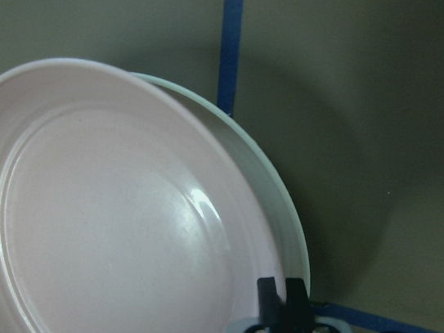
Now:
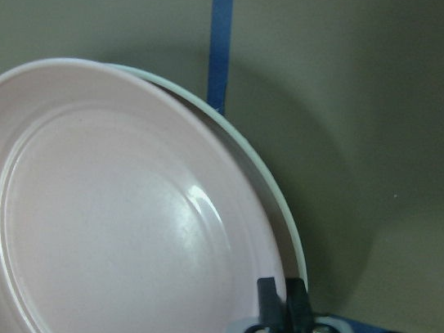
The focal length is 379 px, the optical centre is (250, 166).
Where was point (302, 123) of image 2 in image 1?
[308, 122]
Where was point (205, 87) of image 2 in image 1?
[215, 88]
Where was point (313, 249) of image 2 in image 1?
[318, 243]
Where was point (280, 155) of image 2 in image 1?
[287, 152]
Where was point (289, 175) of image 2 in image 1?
[295, 172]
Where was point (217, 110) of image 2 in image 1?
[224, 110]
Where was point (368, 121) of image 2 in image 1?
[372, 121]
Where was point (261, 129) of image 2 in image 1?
[269, 128]
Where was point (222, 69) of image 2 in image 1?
[231, 69]
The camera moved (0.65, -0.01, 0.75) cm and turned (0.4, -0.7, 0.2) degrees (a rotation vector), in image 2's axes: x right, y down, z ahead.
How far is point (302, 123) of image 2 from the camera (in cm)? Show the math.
In image 1: (308, 122)
Lens distortion: small
Without the rotation = (308, 122) rotated by (-0.4, 0.7, -0.2) degrees = (313, 124)
Parallax in x = 313 - 302 = 11 px
Pixels from centre = 313 - 250 = 63 px
Depth = (focal length * move right - pixels from centre * move ahead) / parallax = (379 * 0.65 - 63 * 0.75) / 11 = (246.35 - 47.25) / 11 = 199.1 / 11 = 18.1 cm
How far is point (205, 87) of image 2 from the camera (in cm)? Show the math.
In image 1: (215, 88)
Lens distortion: small
Without the rotation = (215, 88) rotated by (-0.4, 0.7, -0.2) degrees = (219, 91)
Parallax in x = 219 - 205 = 14 px
Pixels from centre = 219 - 250 = -31 px
Depth = (focal length * move right - pixels from centre * move ahead) / parallax = (379 * 0.65 - (-31) * 0.75) / 14 = (246.35 - (-23.25)) / 14 = 269.6 / 14 = 19.3 cm
